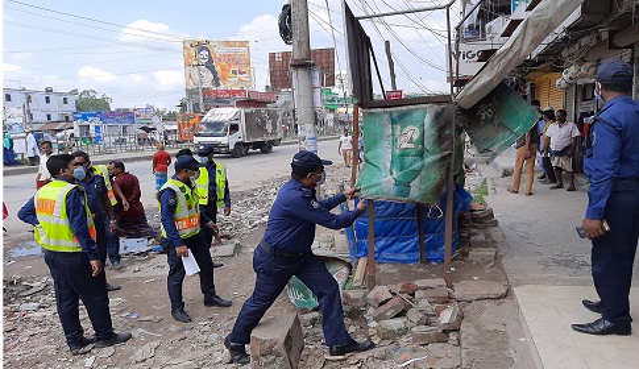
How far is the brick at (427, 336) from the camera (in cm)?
385.9
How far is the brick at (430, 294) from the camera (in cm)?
446.1
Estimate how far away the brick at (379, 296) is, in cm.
443.8
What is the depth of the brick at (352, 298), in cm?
456.8
